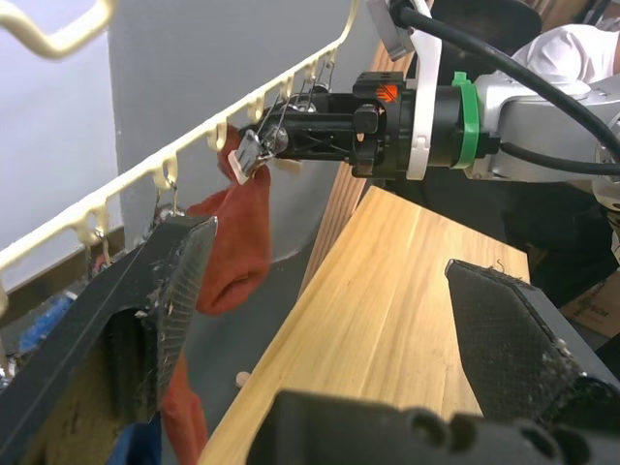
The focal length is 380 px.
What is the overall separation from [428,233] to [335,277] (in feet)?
0.54

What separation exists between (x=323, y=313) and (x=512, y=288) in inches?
14.87

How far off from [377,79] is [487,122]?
0.07 meters

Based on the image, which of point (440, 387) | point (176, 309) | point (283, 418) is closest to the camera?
point (283, 418)

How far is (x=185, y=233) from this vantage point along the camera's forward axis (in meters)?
0.08

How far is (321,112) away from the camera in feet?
0.75

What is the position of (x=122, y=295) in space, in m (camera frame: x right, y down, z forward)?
(-0.030, 0.010, 0.061)

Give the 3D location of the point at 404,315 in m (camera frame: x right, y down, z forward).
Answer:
(0.110, 0.097, 0.448)

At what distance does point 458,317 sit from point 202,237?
6.6cm

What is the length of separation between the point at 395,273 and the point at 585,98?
0.33 metres

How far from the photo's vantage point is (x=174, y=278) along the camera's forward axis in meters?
0.07

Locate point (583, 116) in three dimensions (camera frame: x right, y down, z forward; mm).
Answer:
(122, -52, 169)

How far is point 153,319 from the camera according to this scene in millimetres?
61

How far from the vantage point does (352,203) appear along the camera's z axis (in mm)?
643

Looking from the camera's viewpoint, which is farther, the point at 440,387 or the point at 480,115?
the point at 440,387

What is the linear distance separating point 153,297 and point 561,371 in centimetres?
6.8

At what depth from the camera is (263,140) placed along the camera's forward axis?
0.695 feet

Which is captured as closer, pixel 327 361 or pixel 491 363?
pixel 491 363

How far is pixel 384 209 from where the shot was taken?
616mm

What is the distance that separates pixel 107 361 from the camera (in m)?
0.06

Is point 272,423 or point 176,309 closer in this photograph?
point 272,423

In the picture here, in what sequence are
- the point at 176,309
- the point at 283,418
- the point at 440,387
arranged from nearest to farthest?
the point at 283,418, the point at 176,309, the point at 440,387

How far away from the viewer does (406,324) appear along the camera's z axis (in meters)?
0.44
